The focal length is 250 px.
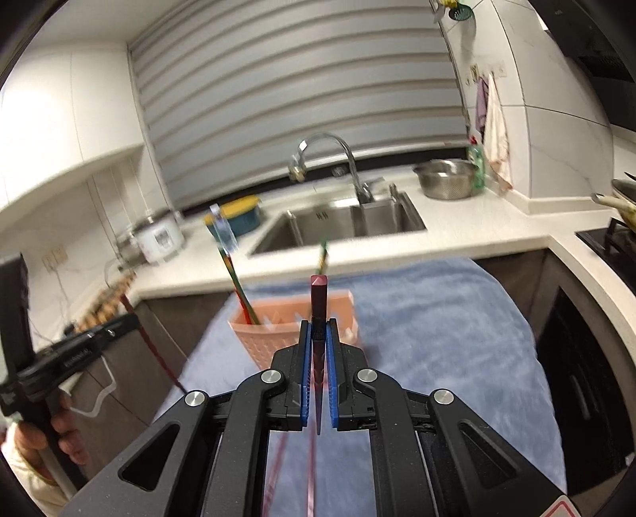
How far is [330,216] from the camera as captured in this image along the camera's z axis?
1.083 metres

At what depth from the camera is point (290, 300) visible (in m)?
0.374

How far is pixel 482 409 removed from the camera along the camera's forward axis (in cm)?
24.5

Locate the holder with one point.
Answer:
(278, 322)

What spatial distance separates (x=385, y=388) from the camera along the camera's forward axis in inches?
2.65

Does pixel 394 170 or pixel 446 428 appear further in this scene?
pixel 394 170

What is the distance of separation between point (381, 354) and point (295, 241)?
82.2 cm

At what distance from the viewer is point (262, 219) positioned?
1139mm

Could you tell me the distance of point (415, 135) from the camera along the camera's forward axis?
93.9cm

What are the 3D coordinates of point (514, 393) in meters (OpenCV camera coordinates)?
(0.283, 0.182, 0.238)

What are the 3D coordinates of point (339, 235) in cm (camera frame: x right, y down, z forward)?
(9.0, -14.6, 111.4)

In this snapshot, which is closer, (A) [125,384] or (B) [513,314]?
(B) [513,314]

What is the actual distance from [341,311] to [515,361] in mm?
303

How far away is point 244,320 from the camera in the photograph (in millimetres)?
388

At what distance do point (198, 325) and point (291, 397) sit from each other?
3.185 feet

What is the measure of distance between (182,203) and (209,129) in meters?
0.485

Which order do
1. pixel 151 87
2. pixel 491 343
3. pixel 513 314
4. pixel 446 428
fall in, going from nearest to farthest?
1. pixel 446 428
2. pixel 491 343
3. pixel 513 314
4. pixel 151 87

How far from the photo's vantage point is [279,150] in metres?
1.077
